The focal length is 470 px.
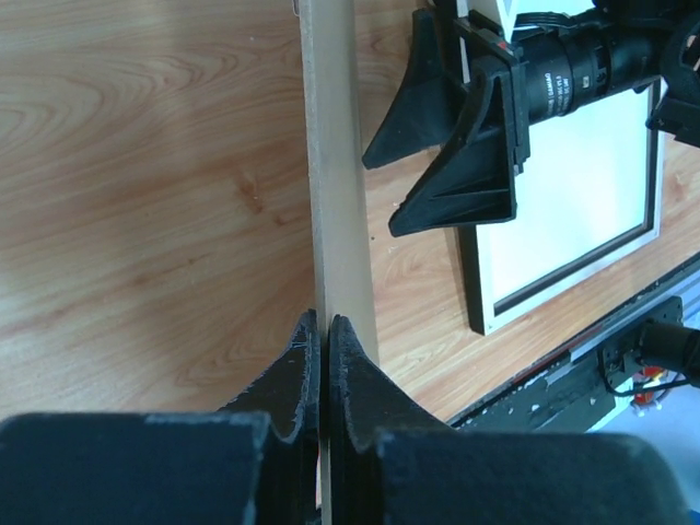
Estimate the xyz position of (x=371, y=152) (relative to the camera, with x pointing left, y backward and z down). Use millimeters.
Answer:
(-17, -384, -89)

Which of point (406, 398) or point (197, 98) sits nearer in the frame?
point (406, 398)

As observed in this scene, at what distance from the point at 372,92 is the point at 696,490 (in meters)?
0.887

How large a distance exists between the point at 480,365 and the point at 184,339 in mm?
321

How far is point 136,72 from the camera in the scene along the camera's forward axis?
31.6 centimetres

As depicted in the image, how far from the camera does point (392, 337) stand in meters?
0.454

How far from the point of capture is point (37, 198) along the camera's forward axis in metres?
0.293

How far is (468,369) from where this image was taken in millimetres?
511

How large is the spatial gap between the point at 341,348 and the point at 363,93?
0.342 m

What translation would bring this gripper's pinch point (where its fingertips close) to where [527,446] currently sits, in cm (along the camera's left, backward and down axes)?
(-2.0, 11.6, -0.6)

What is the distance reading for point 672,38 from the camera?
276 millimetres

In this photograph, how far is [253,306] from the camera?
14.82 inches

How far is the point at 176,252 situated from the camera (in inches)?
13.44

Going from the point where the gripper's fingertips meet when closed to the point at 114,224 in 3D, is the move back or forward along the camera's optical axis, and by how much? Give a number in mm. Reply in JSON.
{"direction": "forward", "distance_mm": 169}

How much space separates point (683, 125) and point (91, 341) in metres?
0.404

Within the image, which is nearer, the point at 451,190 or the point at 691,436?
the point at 451,190

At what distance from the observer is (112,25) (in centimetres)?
30.5

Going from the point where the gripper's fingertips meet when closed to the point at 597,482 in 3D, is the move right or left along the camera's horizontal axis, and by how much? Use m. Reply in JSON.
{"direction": "right", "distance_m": 0.024}

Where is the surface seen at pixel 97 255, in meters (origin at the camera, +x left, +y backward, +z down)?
(0.172, -0.314, -0.005)

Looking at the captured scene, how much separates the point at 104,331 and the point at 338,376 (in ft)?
0.933

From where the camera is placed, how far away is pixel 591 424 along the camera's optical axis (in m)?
0.636

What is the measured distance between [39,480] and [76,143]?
0.328 metres

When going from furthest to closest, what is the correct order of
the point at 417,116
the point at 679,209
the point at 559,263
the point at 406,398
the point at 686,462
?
the point at 686,462 > the point at 679,209 > the point at 559,263 > the point at 417,116 > the point at 406,398

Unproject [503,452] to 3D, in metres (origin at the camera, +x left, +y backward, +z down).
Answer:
(-0.011, -0.033, 0.013)

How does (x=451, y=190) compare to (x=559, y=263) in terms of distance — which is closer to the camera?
(x=451, y=190)

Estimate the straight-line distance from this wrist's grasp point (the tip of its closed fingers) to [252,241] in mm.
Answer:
235

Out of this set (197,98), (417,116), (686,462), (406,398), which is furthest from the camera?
(686,462)
